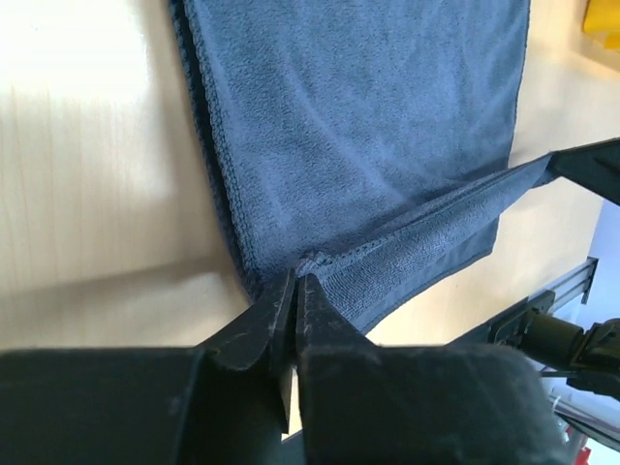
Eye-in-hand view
What depth would a depth sensor at the camera report for point (354, 281)? I need it in centimetres.
19.4 centimeters
What's the depth to point (467, 316)? I need it in centimetres.
38.7 centimeters
how far away is point (340, 139) from the camera in this shot
I need it in centimetres.
19.4 centimeters
Which of the two, point (325, 436) or point (268, 114), is further from the camera?
Point (268, 114)
